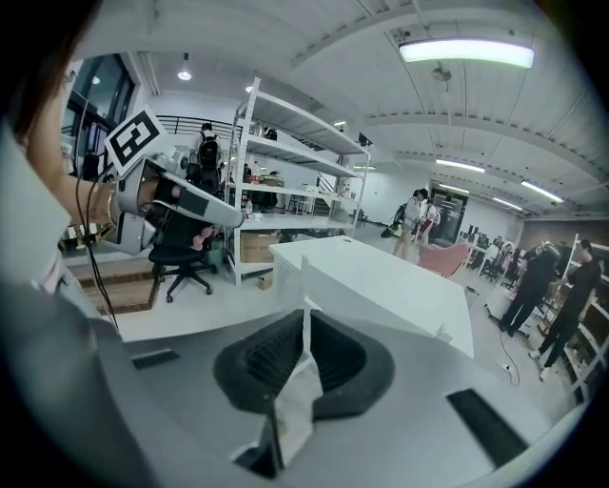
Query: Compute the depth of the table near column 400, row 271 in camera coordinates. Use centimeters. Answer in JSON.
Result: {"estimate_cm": 62}
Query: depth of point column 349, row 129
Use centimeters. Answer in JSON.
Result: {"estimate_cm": 236}
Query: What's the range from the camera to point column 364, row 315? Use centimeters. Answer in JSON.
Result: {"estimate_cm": 28}
